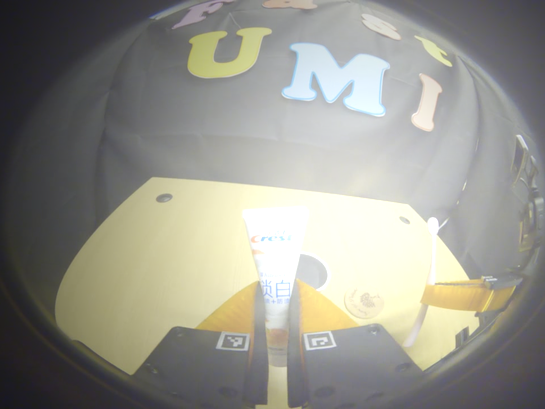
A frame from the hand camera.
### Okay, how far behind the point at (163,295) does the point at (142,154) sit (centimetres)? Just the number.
33.8

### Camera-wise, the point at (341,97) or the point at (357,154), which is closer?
point at (341,97)

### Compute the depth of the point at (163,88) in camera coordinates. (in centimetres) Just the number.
42.6

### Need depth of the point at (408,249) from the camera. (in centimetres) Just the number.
43.1

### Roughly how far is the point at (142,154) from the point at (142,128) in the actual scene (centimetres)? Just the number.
12.7

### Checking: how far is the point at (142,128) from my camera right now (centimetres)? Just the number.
51.7

